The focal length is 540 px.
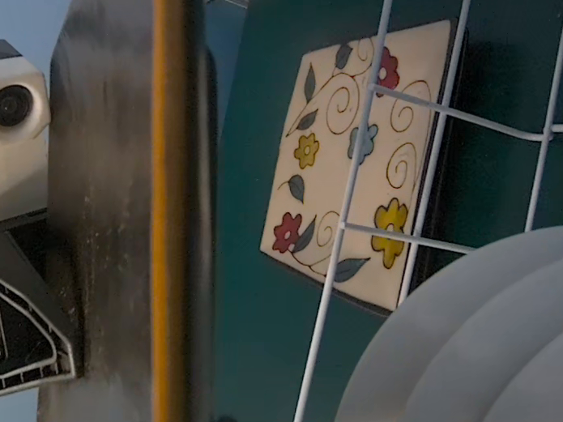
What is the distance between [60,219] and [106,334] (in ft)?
0.295

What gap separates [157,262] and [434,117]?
1.276ft

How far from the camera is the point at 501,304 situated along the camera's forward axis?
19.2 cm

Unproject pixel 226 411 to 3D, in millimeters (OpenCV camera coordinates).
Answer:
(-69, 207, 641)

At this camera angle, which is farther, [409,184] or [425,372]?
[409,184]

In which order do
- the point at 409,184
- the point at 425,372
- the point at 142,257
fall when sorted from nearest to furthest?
the point at 142,257, the point at 425,372, the point at 409,184

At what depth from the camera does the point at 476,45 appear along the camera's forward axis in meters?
0.426

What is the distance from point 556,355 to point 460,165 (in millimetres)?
264

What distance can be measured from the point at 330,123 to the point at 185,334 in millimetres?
496

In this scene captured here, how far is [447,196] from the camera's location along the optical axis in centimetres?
43.0

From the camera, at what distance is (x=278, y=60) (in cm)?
67.3

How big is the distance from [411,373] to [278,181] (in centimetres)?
42.6

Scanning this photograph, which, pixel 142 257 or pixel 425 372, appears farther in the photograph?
pixel 425 372

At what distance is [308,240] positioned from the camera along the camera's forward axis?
552 millimetres

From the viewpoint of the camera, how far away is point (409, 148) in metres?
0.452

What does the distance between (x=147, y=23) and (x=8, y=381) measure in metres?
0.206

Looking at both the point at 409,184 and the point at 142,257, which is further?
the point at 409,184

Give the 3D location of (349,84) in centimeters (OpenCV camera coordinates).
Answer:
(6.0, -11.5, 53.8)

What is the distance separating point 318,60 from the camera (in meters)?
0.589

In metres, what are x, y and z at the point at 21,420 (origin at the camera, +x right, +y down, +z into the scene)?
(-0.379, 0.284, 0.759)

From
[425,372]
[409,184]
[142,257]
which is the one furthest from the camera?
[409,184]

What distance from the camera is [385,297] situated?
44.3 centimetres

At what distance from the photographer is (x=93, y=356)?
0.169 m
